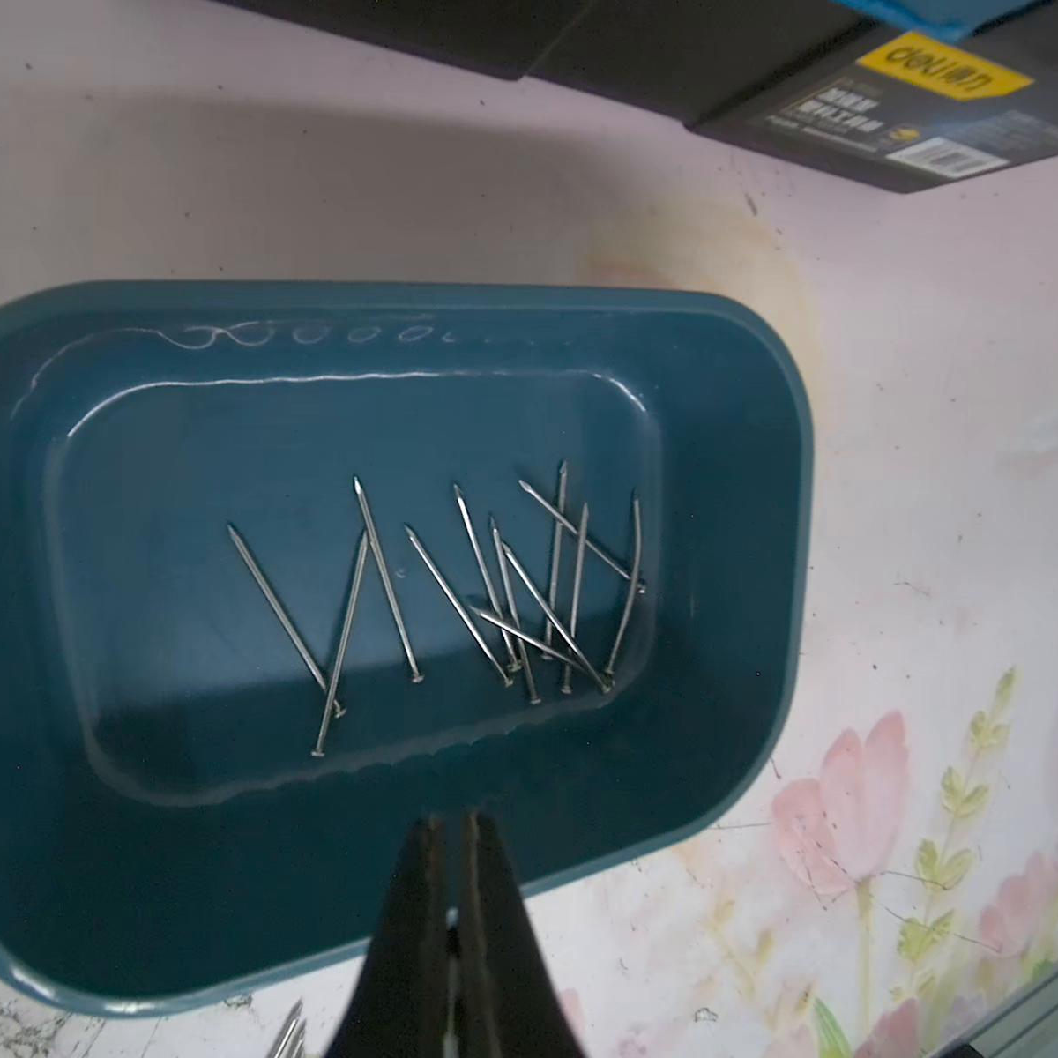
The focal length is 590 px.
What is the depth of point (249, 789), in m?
0.21
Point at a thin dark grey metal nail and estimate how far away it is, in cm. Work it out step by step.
Position in the image: (363, 531)
Edges: (317, 757), (365, 534)
Size in the image = √((365 − 317)² + (757 − 534)²) = 228 px
True size ≈ 7.7 cm
Depth = focal length × true size / size in the image = 590 × 7.7 / 228 = 19.9 cm
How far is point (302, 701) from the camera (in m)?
0.21
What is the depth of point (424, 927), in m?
0.07
